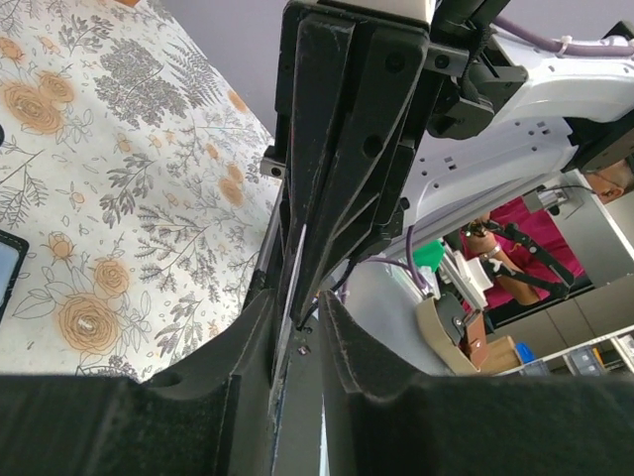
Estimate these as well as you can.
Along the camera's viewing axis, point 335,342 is 9.5 cm out.
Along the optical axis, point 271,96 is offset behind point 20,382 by 69.6 cm.
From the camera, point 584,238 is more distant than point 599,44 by 62.6 cm.
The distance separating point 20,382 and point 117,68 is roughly 47.2 cm.
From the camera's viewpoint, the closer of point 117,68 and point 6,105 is point 6,105.
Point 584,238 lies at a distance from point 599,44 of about 75.0 cm.
